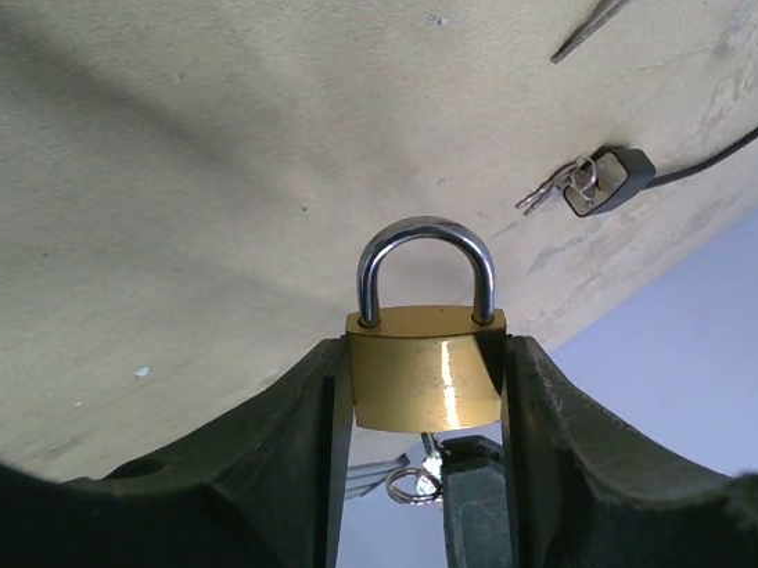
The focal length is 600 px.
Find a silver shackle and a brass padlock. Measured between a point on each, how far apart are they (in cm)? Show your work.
Silver shackle: at (416, 227), depth ≈ 12.4 cm
Brass padlock: at (423, 347), depth ≈ 13.4 cm
Gap in the image plane ≈ 2.6 cm
Depth gap = 13.4 − 12.4 = 1.0 cm
Distance = √(gap in the image plane² + depth gap²) = √(2.6² + 1.0²) = 2.8 cm
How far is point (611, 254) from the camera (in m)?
0.453
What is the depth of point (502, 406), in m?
0.141
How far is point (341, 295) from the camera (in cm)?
24.2
